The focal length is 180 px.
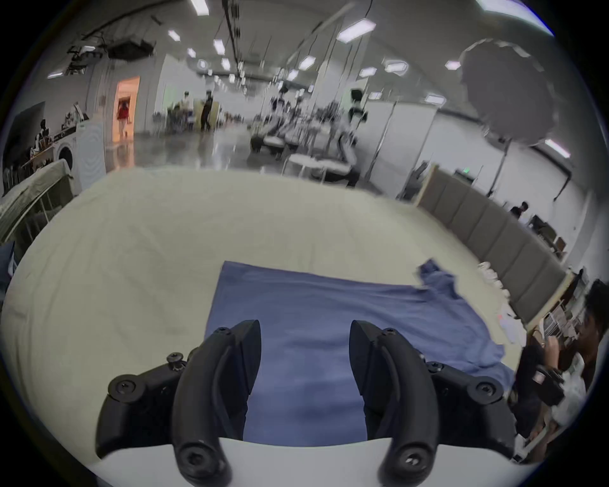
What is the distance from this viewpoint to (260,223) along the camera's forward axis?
1.456 feet

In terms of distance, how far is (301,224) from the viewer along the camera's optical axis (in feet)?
1.613

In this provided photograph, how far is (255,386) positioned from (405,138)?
132.51 inches

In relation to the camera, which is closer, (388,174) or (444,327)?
(444,327)

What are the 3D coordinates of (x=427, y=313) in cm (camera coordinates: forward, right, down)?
(32.0, 27.0, 15.2)

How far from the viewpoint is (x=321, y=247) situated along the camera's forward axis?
16.73 inches

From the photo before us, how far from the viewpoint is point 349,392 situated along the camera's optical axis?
172 mm

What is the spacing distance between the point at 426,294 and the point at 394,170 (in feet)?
9.672

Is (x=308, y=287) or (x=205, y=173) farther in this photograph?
(x=205, y=173)

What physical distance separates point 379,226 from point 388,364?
640 mm

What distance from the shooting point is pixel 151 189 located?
0.447 m

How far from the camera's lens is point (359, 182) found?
10.889 feet

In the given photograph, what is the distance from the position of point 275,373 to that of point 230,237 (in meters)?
0.281

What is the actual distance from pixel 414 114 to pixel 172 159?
398.8cm

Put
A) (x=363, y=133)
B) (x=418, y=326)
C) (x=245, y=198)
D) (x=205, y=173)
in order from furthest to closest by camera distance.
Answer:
1. (x=363, y=133)
2. (x=205, y=173)
3. (x=245, y=198)
4. (x=418, y=326)

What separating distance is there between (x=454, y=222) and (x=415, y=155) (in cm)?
194.9

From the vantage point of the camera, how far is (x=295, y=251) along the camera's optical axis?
386mm

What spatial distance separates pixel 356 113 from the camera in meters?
1.877

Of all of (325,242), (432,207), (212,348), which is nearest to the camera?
(212,348)

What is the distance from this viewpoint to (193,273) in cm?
26.6

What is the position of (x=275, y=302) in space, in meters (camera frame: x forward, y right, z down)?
(0.264, -0.045, 0.089)

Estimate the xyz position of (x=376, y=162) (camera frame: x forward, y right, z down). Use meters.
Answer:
(3.050, 1.381, -1.565)

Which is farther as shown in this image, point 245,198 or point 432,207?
point 432,207
